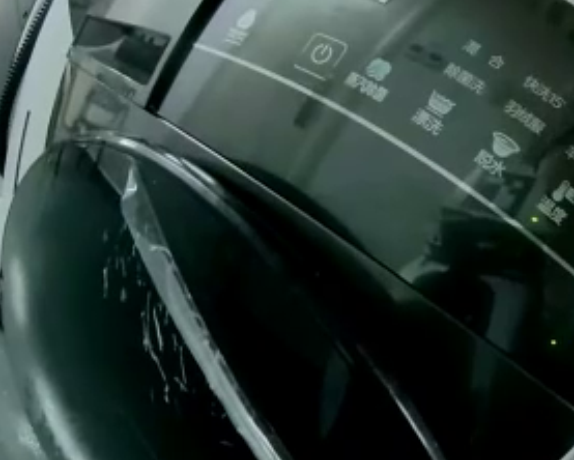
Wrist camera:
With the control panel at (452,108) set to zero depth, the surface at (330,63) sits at 25 millimeters.
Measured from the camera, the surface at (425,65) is 110 millimeters away.
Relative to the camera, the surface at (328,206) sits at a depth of 127 millimeters.
